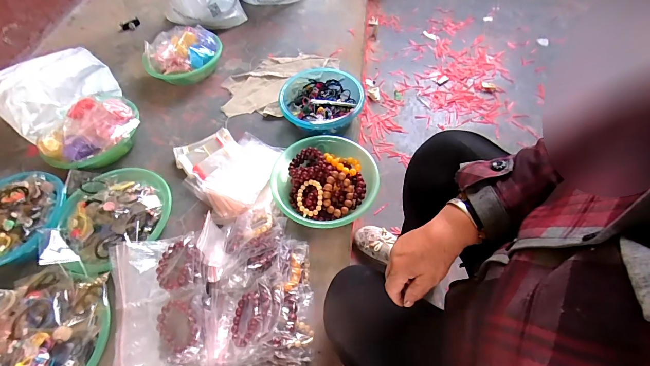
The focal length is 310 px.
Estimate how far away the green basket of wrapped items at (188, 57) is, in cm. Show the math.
Endpoints: (142, 56), (220, 55)
Physical span ≈ 24.7 cm
Span in pixels = √((220 − 142)² + (56 − 55)²) = 78 px
Distance from the camera = focal length × physical span / span in pixels = 310 × 24.7 / 78 = 98.2 cm
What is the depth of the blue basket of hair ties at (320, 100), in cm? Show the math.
Endpoints: (278, 101), (364, 101)
Physical span ≈ 24.1 cm
Span in pixels = 364 − 278 = 86 px
Distance from the camera = focal length × physical span / span in pixels = 310 × 24.1 / 86 = 86.9 cm
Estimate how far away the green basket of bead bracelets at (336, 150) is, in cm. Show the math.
Endpoints: (269, 181), (380, 181)
Physical span ≈ 25.9 cm
Span in pixels = 380 − 269 = 111 px
Distance from the camera = focal length × physical span / span in pixels = 310 × 25.9 / 111 = 72.3 cm
